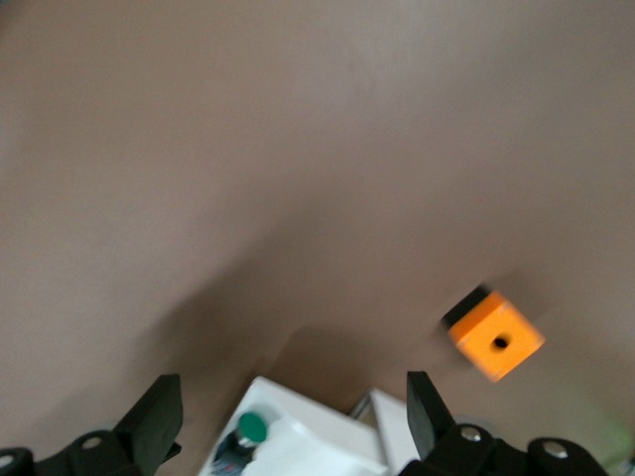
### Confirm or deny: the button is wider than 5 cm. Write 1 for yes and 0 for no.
0

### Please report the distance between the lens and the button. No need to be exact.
47 cm

